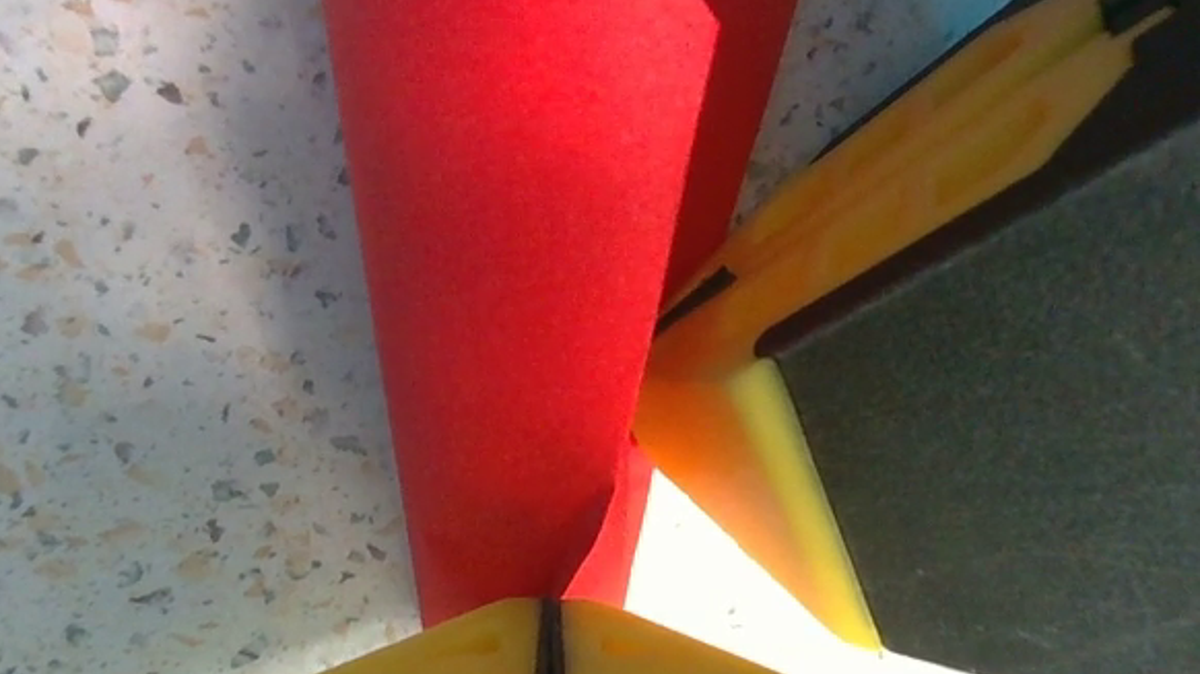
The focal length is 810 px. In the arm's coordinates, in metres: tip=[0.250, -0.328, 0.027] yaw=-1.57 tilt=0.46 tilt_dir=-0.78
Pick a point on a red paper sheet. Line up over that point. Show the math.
Red paper sheet: at (537, 73)
Where the gripper would land: (512, 582)
Error right in the image ≈ -0.005 m (measured parallel to the ground, though from here the point appears right of the landing spot)
Error up in the image ≈ 0.061 m
Image right, in the arm's axes = (cos(yaw), sin(yaw)) = (cos(-1.57), sin(-1.57)) = (0.001, -1.000)
Image up, in the arm's axes = (-sin(yaw), cos(yaw)) = (1.000, 0.001)
Move = error right · image right + error up · image up = -0.005 · (0.001, -1.000) + 0.061 · (1.000, 0.001) = (0.061, 0.005) m
Goal = tip + move = (0.250, -0.328) + (0.061, 0.005) = (0.311, -0.323) m
Distance to move = √(0.061² + 0.005²) = 0.061 m
Lined up already (within 0.02 m)? 0.061 ≥ 0.02, so no
